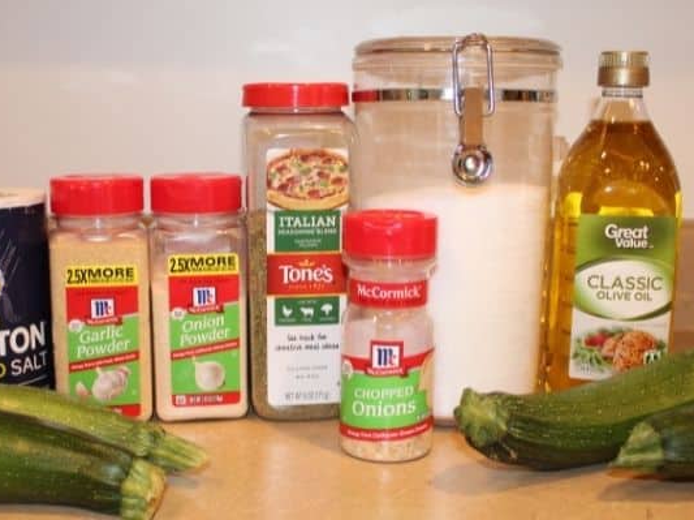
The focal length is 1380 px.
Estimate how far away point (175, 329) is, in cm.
90.8
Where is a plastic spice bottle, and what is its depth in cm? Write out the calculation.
Position in the image: (296, 243)
Opposite edges: (296, 84), (296, 417)
Apparent size = 417 - 84 = 333 px
Actual size ~ 22.1 cm
Distance = focal length * actual size / apparent size = 1380 * 22.1 / 333 = 91.6 cm
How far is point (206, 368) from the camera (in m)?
0.917
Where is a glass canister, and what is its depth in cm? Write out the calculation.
Position in the image: (473, 188)
Opposite edges: (442, 37), (499, 389)
Apparent size = sqrt((499 - 442)**2 + (389 - 37)**2) = 357 px
Actual size ~ 23.4 cm
Distance = focal length * actual size / apparent size = 1380 * 23.4 / 357 = 90.5 cm
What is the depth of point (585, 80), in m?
1.085
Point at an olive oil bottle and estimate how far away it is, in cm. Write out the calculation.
Position in the image: (612, 239)
Opposite edges: (599, 377), (636, 51)
Apparent size = sqrt((636 - 599)**2 + (377 - 51)**2) = 328 px
Actual size ~ 22.1 cm
Distance = focal length * actual size / apparent size = 1380 * 22.1 / 328 = 93.0 cm
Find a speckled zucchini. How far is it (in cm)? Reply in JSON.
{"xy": [598, 409], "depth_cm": 83.6}
